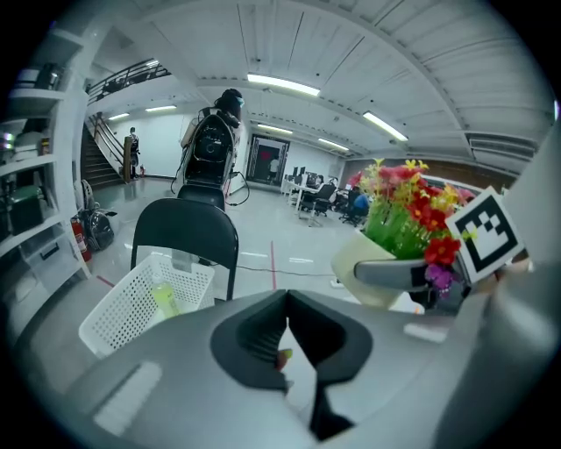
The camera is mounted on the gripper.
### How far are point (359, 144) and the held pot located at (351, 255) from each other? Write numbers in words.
Five hundred eighty-four centimetres

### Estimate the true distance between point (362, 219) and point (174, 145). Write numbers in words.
Six hundred twenty-seven centimetres

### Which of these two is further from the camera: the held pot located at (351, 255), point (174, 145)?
Point (174, 145)

